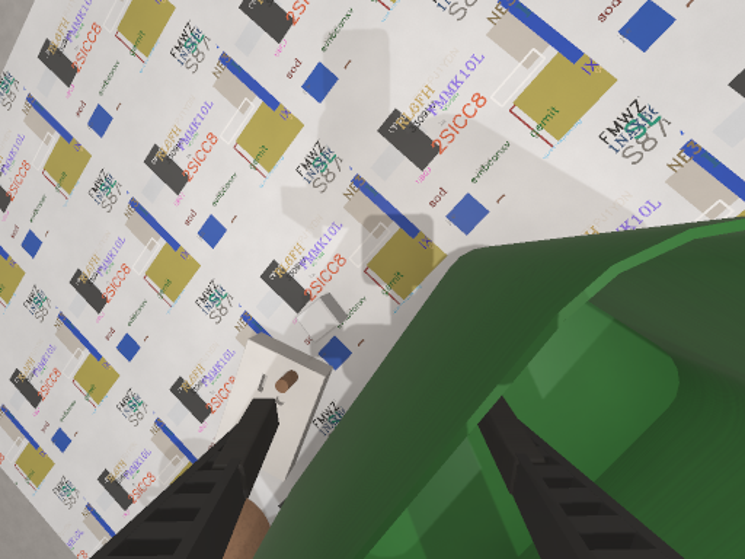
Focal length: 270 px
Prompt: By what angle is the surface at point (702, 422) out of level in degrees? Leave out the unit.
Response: 90

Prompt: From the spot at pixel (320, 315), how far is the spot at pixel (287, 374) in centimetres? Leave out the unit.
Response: 5

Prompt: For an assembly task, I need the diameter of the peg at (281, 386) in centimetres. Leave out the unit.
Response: 1

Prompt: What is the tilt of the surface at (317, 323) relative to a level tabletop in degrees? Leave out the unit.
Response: 0

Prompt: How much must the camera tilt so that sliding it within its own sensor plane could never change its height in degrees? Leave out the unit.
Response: 12

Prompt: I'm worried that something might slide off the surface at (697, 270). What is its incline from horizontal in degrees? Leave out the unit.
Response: 90

